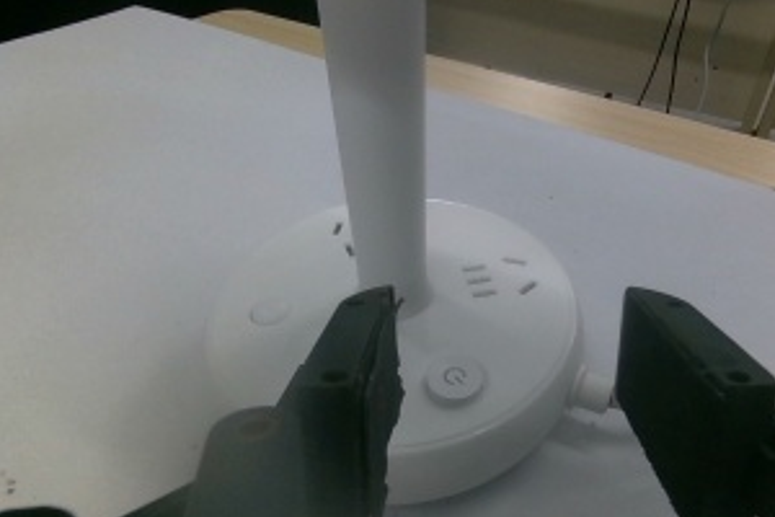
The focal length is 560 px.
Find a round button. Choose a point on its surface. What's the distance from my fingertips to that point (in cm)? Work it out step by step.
Where the fingertips would meet: at (503, 329), depth ≈ 11.2 cm
Round button: at (453, 373), depth ≈ 14.9 cm
Forward = object depth - fingertip depth = 14.9 - 11.2 = 3.7 cm
Right of the fingertips ≈ -1.0 cm
Down from the fingertips ≈ 1.4 cm
Straight-line distance = sqrt(forward^2 + right^2 + down^2) = sqrt(3.7^2 + (-1.0)^2 + 1.4^2) = 4.1 cm
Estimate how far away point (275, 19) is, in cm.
51.2
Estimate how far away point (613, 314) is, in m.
0.21
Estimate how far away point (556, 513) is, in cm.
15.4
